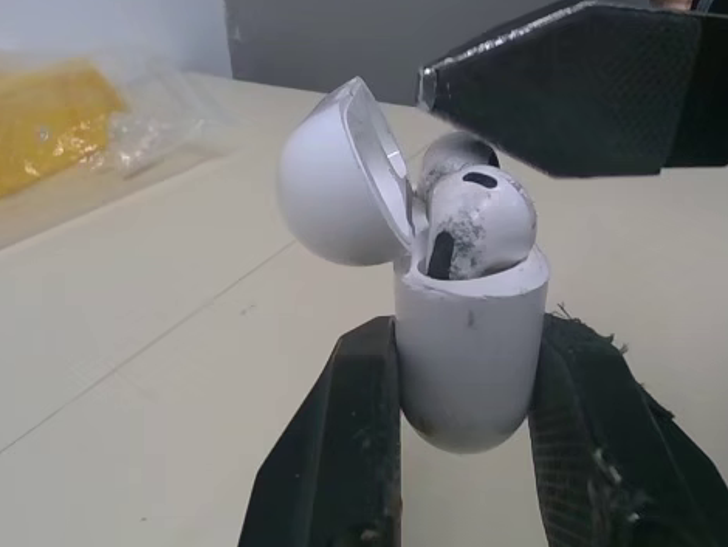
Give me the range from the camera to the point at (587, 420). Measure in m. 0.064 m
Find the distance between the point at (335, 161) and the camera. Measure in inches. 2.8 in
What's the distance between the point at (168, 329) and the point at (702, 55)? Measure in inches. 10.6 in
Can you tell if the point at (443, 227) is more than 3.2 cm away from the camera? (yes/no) Yes
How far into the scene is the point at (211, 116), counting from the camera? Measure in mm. 538 mm
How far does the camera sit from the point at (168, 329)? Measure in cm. 30.9 cm
